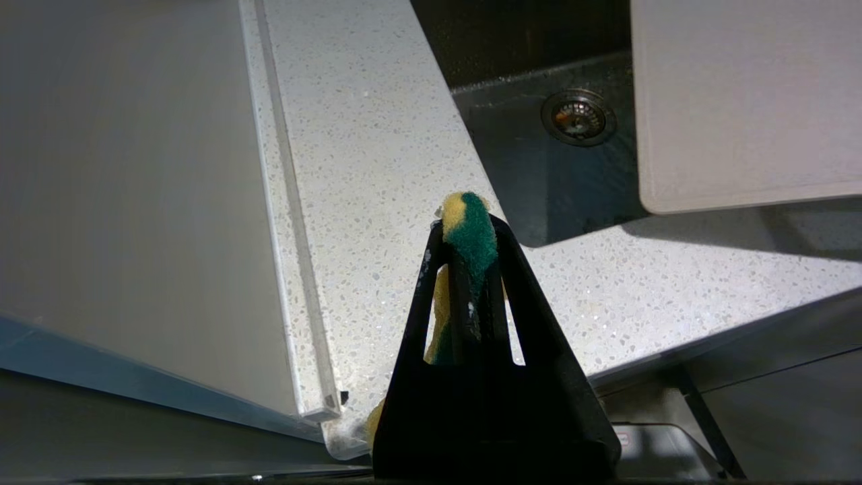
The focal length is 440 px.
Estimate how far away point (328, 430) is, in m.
0.28
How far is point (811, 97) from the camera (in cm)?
27.6
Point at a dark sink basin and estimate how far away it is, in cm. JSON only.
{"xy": [534, 56], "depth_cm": 69.9}
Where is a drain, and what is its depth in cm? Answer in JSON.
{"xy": [579, 118], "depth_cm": 69.8}
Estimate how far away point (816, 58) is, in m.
0.28
